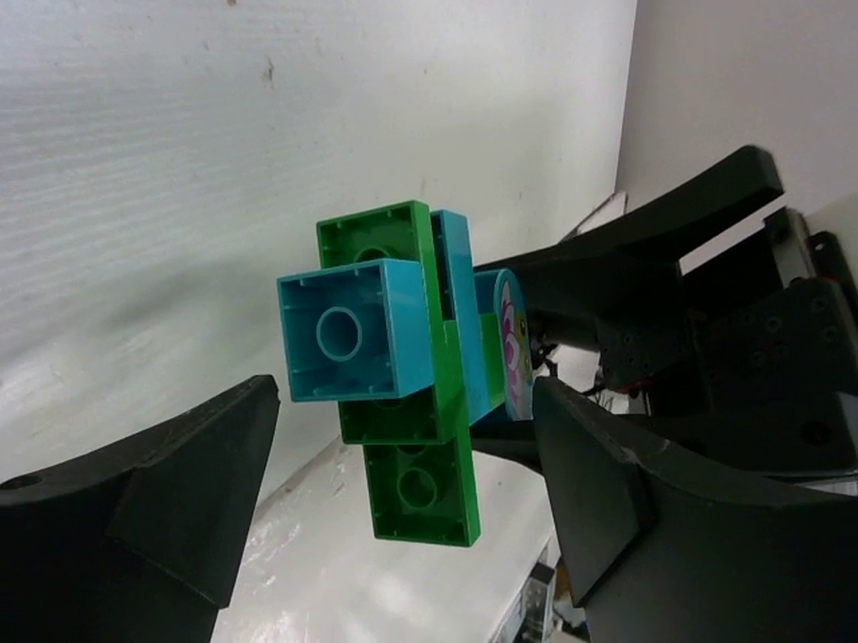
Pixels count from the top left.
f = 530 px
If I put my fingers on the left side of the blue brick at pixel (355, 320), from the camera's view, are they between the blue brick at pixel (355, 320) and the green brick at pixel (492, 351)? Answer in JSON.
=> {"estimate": "no"}
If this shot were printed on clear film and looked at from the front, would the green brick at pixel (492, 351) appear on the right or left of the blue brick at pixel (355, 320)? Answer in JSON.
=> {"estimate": "right"}
